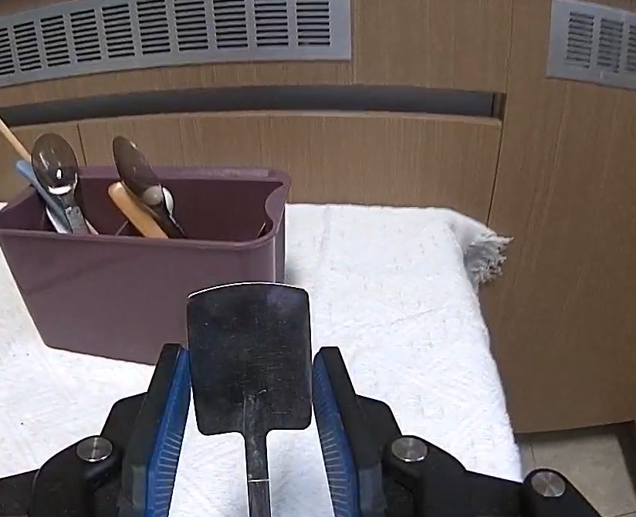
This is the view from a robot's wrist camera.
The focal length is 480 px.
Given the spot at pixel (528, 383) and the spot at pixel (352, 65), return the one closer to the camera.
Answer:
spot at pixel (352, 65)
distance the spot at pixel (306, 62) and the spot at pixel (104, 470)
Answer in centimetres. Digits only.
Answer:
39.9
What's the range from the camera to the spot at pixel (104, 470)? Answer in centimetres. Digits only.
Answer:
7.1
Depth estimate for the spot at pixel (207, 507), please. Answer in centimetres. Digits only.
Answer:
21.9
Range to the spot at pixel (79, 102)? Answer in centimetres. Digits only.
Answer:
44.0
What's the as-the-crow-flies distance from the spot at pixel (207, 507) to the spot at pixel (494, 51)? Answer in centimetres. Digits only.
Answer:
42.2
